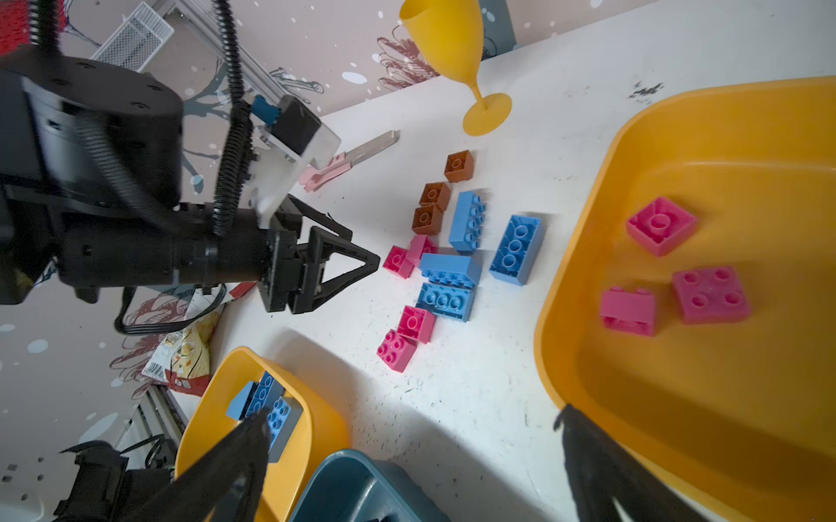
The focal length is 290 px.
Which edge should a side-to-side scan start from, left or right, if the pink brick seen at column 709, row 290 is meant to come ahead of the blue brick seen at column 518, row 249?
Right
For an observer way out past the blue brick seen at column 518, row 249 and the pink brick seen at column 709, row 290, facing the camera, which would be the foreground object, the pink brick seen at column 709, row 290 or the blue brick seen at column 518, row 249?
The blue brick
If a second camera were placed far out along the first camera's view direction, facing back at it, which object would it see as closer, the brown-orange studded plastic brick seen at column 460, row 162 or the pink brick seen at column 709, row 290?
The brown-orange studded plastic brick
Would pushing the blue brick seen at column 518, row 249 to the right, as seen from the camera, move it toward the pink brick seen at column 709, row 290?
Yes
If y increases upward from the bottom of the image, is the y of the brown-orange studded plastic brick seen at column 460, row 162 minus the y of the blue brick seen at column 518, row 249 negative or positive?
Positive
